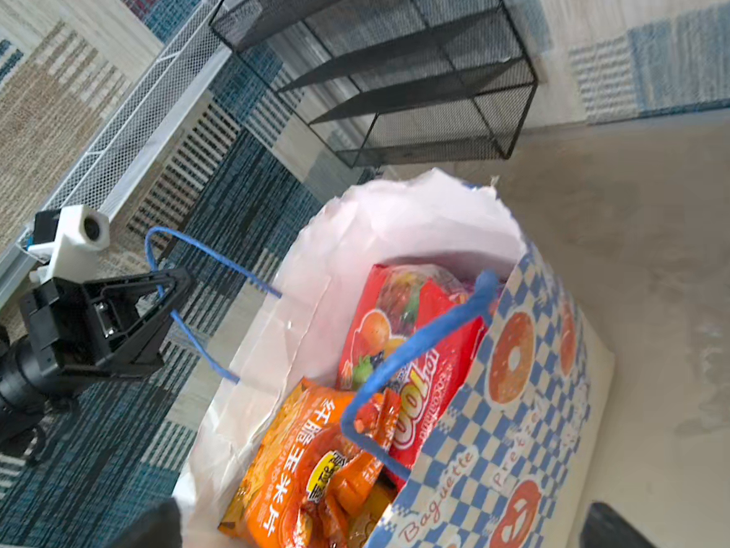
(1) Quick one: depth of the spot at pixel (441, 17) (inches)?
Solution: 23.5
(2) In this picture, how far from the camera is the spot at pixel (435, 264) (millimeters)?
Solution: 374
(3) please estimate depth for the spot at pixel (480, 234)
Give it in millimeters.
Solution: 304
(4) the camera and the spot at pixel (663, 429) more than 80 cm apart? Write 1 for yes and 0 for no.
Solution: 0
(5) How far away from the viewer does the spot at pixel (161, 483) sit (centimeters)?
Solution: 71.1
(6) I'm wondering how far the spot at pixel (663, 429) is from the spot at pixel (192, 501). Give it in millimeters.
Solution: 396
